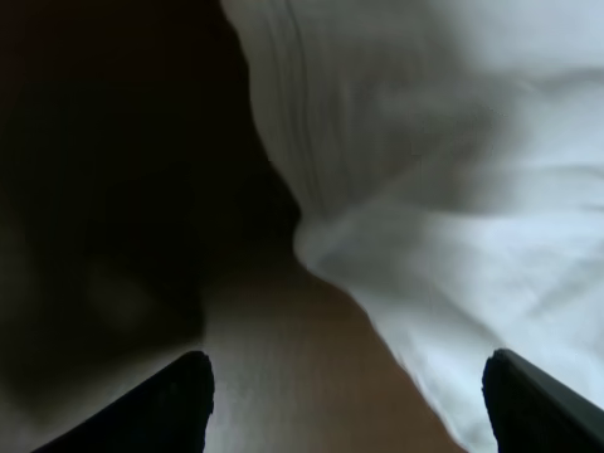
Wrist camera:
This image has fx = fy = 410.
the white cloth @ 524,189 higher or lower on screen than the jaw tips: Higher
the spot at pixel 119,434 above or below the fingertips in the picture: Below
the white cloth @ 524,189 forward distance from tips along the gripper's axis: 63 mm
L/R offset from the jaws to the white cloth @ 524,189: Right: 61 mm
